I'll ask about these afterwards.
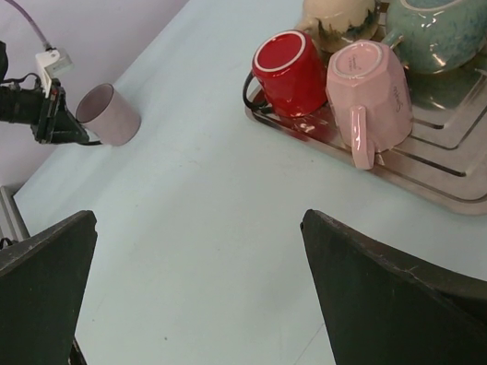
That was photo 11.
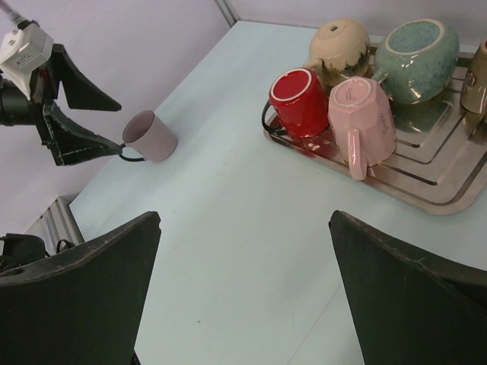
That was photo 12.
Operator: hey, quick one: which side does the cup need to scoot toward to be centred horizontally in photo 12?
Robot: left
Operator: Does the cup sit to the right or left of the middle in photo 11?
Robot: right
